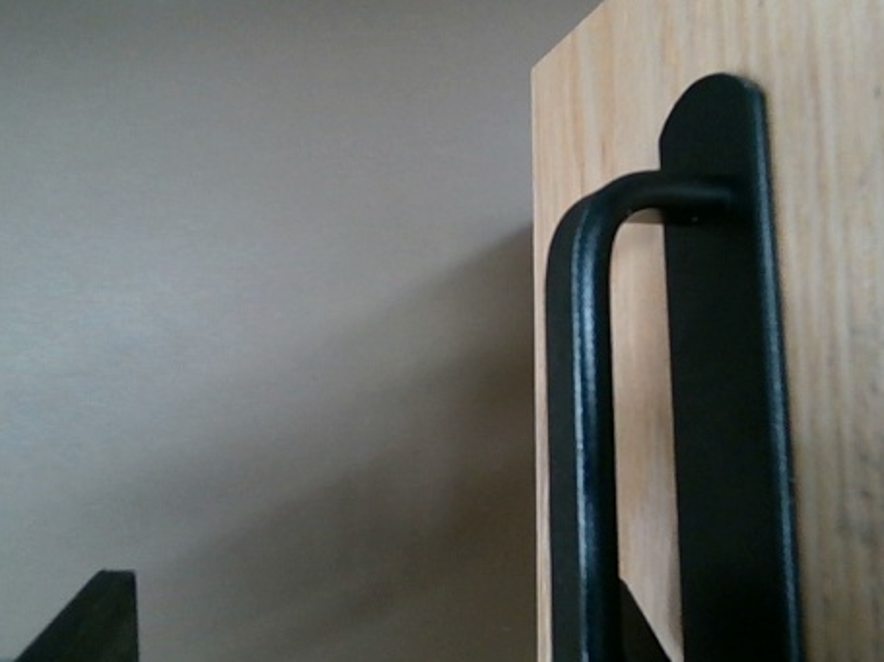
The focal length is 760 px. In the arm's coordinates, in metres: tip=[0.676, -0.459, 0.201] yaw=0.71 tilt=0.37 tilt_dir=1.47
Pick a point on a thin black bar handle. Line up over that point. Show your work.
Thin black bar handle: at (581, 472)
Where the gripper would land: (266, 454)
Gap right in the image ≈ 0.023 m
Gap up in the image ≈ 0.022 m (measured in the arm's xy plane; from this camera angle, the point appears below the landing spot)
Image right, in the arm's axes = (cos(yaw), sin(yaw)) = (cos(0.71), sin(0.71)) = (0.758, 0.652)
Image up, in the arm's axes = (-sin(yaw), cos(yaw)) = (-0.652, 0.758)
Move = gap right * image right + gap up * image up = 0.023 * (0.758, 0.652) + 0.022 * (-0.652, 0.758) = (0.003, 0.032) m
Target = tip + move = (0.676, -0.459) + (0.003, 0.032) = (0.679, -0.427) m
Length of the move = sqrt(0.003^2 + 0.032^2) = 0.032 m
Lined up to begin with (within 0.02 m)? 0.032 >= 0.02, so no
